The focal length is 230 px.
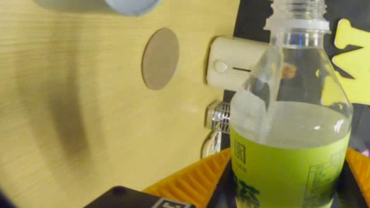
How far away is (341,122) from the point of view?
0.265 ft

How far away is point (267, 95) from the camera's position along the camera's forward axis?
0.09 meters

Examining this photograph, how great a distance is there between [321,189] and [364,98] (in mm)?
859

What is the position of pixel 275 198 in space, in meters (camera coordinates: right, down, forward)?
(0.037, 0.055, 0.097)

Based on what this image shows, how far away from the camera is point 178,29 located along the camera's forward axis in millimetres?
372

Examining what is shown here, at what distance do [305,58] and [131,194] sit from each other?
10.5cm

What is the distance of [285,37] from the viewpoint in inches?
3.41

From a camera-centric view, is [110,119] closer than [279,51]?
No

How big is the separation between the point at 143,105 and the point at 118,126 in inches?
2.60

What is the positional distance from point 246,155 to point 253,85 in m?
0.04

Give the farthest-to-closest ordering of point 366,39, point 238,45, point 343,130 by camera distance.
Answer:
point 366,39, point 238,45, point 343,130

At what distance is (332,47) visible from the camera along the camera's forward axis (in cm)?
65.4

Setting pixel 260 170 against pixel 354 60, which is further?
pixel 354 60

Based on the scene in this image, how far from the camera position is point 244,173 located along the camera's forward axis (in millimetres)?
105

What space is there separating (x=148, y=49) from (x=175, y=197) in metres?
0.25

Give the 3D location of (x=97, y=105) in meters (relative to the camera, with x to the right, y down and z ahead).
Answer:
(-0.105, 0.008, 0.253)

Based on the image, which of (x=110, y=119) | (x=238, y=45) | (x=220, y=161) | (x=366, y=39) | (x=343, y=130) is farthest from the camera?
(x=366, y=39)

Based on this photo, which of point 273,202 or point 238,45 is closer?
point 273,202

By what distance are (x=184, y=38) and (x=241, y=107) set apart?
0.34 meters

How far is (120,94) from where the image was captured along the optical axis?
289 mm

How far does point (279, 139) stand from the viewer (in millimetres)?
85

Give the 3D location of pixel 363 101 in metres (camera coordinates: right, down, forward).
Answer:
(0.674, 0.020, 0.696)

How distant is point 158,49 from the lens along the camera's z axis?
1.105 ft
